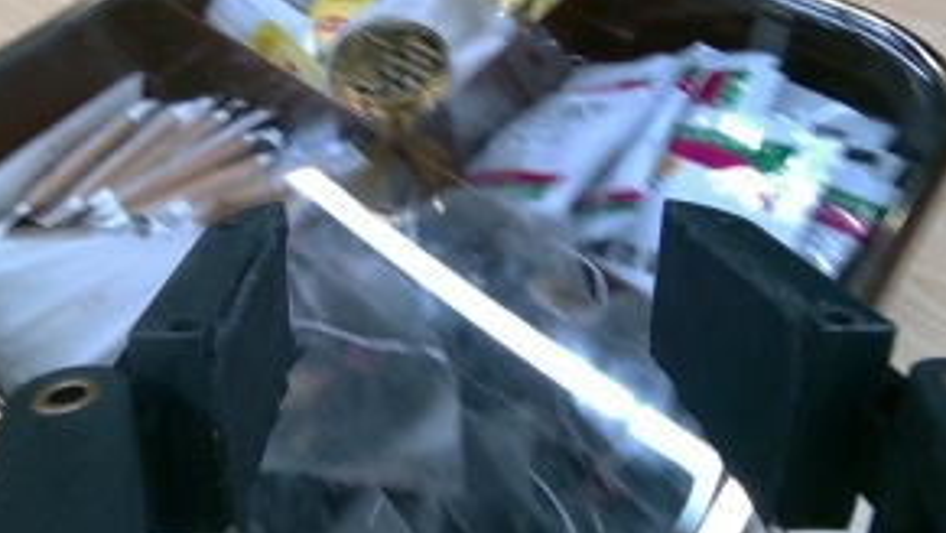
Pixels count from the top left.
I'd like to know the width of the gold round knob at [388, 60]. [cm] No need to be exact. -> 3 cm
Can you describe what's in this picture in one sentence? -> Two black gripper jaws reach over a dark divided tray that holds clear plastic packaging, small white packets, thin brown and white sticks or packets, and a gold knob.
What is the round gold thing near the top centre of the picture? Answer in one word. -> Knob
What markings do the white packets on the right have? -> They have red and green bands.
